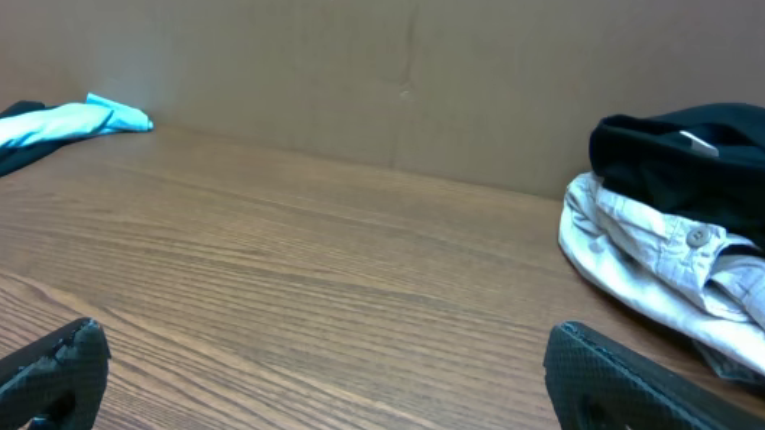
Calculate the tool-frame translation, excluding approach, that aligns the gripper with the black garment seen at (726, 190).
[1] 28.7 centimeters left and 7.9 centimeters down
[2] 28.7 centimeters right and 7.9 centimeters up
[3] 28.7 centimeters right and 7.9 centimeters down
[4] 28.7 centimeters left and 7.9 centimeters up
[3]

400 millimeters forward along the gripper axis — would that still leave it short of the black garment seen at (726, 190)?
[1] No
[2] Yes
[1]

